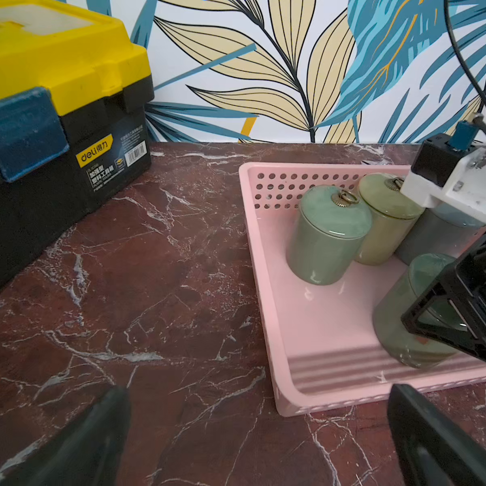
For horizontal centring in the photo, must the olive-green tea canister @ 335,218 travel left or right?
Left.

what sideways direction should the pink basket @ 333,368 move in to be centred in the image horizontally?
Left.

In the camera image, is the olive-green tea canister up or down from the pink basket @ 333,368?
Up.

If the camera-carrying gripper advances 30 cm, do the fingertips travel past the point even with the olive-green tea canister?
Yes.

